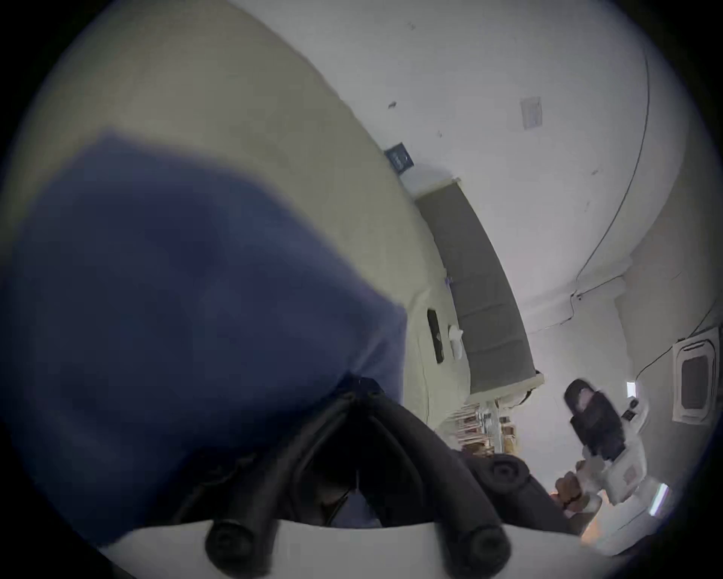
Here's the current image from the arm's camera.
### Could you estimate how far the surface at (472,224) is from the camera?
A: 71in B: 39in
B

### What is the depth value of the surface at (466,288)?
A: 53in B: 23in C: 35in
C

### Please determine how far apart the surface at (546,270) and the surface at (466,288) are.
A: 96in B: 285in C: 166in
A

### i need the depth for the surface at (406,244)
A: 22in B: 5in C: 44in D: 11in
A

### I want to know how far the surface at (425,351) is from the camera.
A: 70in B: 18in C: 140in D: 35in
B

